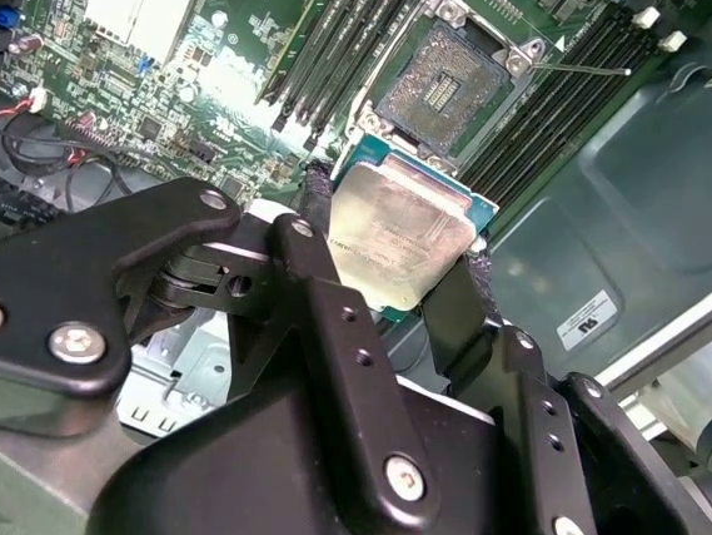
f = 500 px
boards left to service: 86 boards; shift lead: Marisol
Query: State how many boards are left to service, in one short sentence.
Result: There are 86 boards left to service.
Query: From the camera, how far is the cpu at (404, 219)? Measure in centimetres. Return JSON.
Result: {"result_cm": 14.1}
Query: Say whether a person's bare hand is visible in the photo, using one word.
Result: No
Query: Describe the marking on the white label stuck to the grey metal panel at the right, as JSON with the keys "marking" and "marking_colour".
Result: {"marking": "a logo with small print", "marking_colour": "black"}
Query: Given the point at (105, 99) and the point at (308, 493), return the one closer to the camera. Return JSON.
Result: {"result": "point at (308, 493)"}
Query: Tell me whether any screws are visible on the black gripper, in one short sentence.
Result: Yes, there are screws visible on the black gripper.
